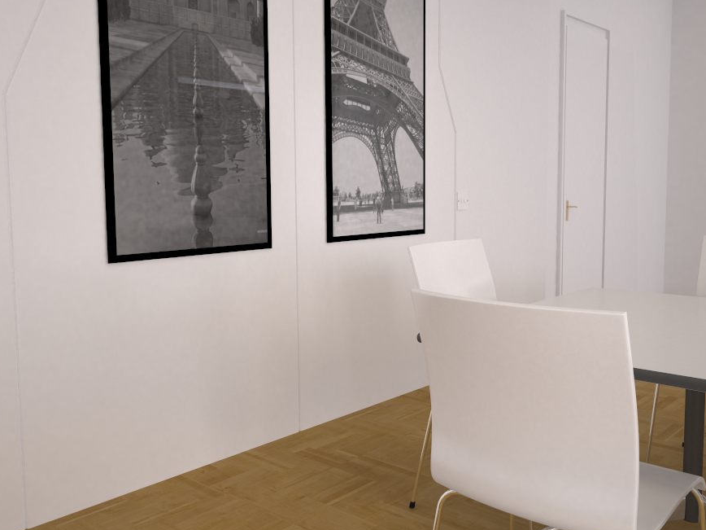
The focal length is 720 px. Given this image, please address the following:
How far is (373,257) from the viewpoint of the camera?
3.73 metres

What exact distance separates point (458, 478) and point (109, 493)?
1.61m

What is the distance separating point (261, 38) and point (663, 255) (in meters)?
5.73

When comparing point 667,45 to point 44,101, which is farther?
point 667,45

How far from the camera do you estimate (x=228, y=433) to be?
3.09m

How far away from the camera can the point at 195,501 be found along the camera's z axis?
8.77ft

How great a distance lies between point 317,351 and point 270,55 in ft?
4.52

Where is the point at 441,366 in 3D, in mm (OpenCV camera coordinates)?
(195, 225, 1601)

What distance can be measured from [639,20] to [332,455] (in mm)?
5369

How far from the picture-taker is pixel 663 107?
23.5 ft

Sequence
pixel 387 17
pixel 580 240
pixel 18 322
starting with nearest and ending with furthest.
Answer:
pixel 18 322
pixel 387 17
pixel 580 240

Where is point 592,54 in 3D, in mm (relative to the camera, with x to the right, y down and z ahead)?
(1948, -1706, 5830)

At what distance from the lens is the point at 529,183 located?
4.91 meters

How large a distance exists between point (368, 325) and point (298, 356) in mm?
503

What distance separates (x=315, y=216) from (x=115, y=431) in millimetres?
1305

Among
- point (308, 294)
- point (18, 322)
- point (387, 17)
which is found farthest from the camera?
point (387, 17)

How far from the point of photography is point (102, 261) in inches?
102

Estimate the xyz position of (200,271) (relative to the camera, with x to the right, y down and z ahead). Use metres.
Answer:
(-0.62, 0.03, 2.92)

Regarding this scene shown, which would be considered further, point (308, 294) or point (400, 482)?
point (308, 294)

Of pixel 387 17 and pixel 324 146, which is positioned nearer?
pixel 324 146

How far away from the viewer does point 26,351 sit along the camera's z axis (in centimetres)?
242

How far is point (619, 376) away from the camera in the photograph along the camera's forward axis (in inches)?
52.1

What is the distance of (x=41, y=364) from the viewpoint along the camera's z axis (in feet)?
8.06
